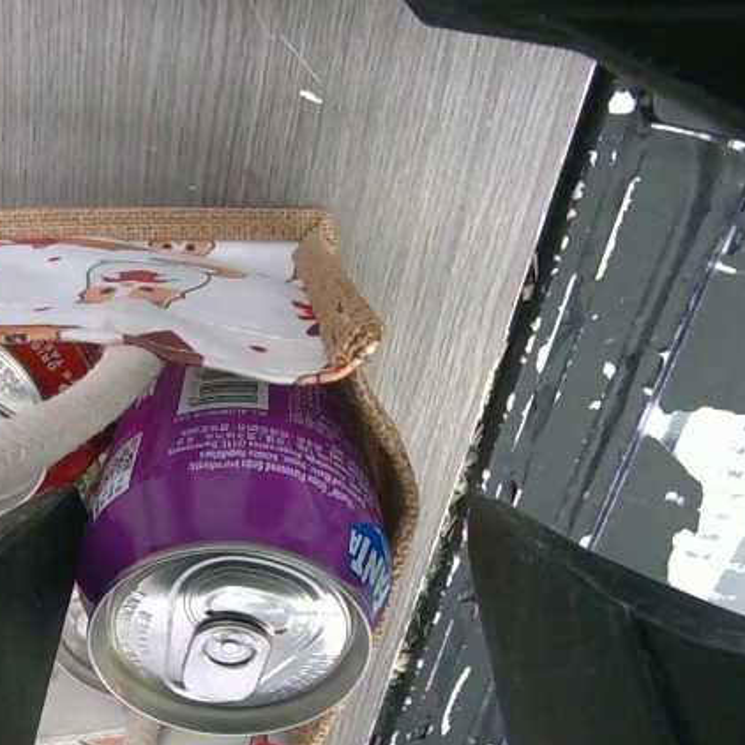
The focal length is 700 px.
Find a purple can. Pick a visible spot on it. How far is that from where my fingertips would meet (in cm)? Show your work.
Where the fingertips would meet: pixel (273, 505), depth ≈ 14.9 cm
Purple can: pixel (232, 565), depth ≈ 12.5 cm
Ahead = object depth - fingertip depth = 12.5 - 14.9 = -2.4 cm
Right of the fingertips ≈ -0.7 cm
Down from the fingertips ≈ 0.8 cm
Straight-line distance = √(ahead² + right² + down²) = √((-2.4)² + (-0.7)² + 0.8²) = 2.6 cm
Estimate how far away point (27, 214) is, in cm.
26.2
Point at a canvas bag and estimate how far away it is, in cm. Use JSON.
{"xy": [341, 301], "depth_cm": 16.7}
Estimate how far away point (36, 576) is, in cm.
12.1
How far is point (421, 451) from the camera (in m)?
0.304
